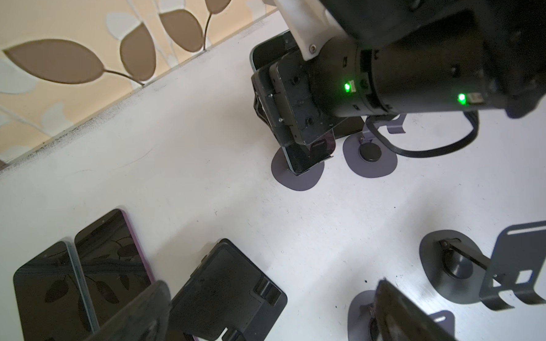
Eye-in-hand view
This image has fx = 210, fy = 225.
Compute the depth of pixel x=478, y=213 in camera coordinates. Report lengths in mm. 290
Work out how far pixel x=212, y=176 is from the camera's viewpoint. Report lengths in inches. 13.1
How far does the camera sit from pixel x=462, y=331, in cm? 23.4
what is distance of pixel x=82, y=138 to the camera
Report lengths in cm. 38.0
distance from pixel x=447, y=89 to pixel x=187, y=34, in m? 0.508
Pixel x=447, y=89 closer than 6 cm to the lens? No
